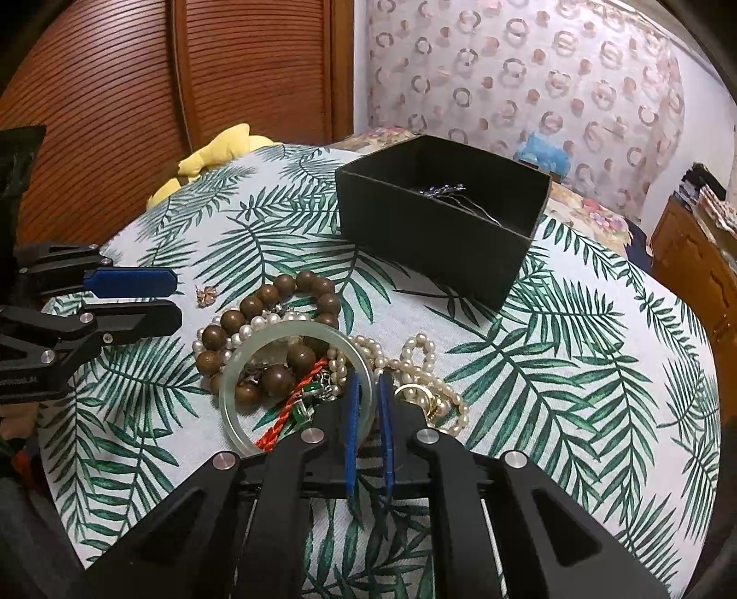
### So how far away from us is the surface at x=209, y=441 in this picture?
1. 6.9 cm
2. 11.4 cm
2

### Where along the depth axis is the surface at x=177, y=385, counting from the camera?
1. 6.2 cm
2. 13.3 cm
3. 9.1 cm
2

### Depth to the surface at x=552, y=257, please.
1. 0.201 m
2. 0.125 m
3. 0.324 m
1

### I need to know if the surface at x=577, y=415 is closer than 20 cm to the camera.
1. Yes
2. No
1

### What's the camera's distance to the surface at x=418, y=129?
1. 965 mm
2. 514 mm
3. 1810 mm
3

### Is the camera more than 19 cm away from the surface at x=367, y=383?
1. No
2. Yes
1

